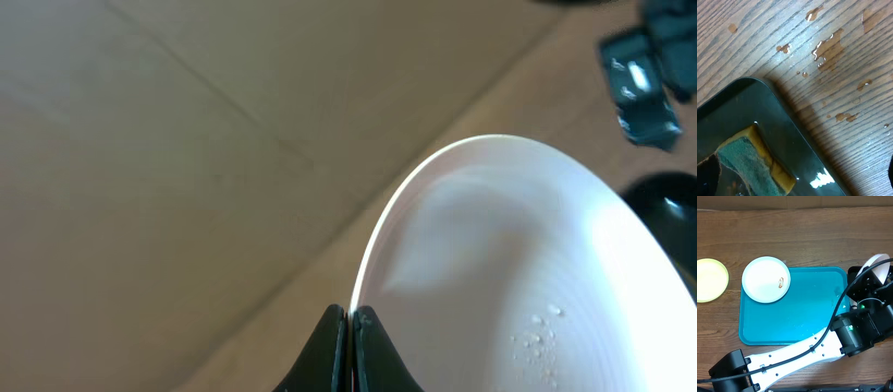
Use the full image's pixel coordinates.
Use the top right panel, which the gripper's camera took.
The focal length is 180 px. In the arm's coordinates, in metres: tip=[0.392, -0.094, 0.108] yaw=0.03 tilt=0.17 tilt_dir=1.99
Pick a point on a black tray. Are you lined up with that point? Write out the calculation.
Black tray: pixel (713, 130)
Spot straight below the gripper: (810, 101)
Error right in the image: about -0.125 m
Error up in the image: about -0.043 m
Image right, in the arm's axes = (cos(yaw), sin(yaw)) = (cos(0.03), sin(0.03)) = (1.000, 0.030)
Image up, in the arm's axes = (-sin(yaw), cos(yaw)) = (-0.030, 1.000)
Move = error right * image right + error up * image up = -0.125 * (1.000, 0.030) + (-0.043) * (-0.030, 1.000) = (-0.124, -0.047) m
New position = tip + move = (0.392, -0.094) + (-0.124, -0.047) = (0.268, -0.141) m
Length of the move = sqrt((-0.124)^2 + (-0.047)^2) = 0.133 m
Lined up (within 0.02 m)? 0.133 >= 0.02, so no
